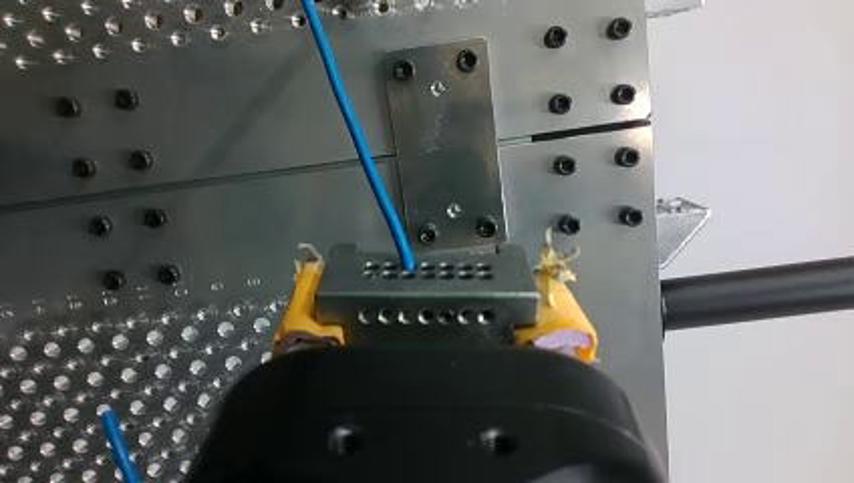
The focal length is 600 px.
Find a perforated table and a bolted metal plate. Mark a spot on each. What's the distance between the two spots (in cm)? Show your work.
Perforated table: pixel (152, 61), depth ≈ 30.0 cm
Bolted metal plate: pixel (444, 139), depth ≈ 30.0 cm
Offset across the image ≈ 14.9 cm
Depth offset = 30.0 - 30.0 = 0.0 cm
Distance = sqrt(offset across the image^2 + depth offset^2) = sqrt(14.9^2 + 0.0^2) = 14.9 cm
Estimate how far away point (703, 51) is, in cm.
33.0
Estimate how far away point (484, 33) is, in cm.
29.2
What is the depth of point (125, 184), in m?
0.315
